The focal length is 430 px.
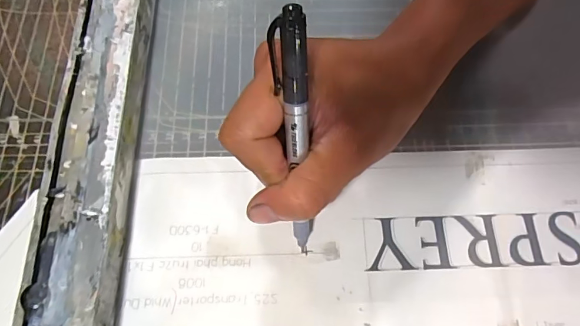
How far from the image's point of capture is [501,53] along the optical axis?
286mm

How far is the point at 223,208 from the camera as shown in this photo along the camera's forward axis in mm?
248

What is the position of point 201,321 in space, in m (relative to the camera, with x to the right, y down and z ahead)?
(-0.045, 0.082, 0.226)

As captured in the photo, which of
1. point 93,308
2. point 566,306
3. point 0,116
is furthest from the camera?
point 0,116

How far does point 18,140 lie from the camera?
0.262 metres

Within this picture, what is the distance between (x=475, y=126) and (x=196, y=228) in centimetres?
18.1

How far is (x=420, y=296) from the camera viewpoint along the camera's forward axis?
231 millimetres

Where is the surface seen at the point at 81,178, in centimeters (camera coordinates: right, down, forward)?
(-10.8, 0.8, 22.8)

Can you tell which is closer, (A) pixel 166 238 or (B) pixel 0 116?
(A) pixel 166 238

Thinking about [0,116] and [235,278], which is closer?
[235,278]

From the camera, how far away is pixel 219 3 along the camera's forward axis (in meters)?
0.301

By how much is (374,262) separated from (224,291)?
8.2 cm

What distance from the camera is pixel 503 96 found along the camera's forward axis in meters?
0.277

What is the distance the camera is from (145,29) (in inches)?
11.00

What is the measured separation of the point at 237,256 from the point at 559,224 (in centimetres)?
18.3

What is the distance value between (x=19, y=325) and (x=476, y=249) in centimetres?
23.2

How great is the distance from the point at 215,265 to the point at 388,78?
0.440ft

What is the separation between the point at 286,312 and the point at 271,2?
0.677ft

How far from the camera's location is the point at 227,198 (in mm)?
249

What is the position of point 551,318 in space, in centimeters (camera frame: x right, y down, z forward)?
(13.7, 8.1, 22.7)

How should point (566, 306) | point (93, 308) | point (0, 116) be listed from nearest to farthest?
point (93, 308), point (566, 306), point (0, 116)

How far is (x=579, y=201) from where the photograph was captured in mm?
250
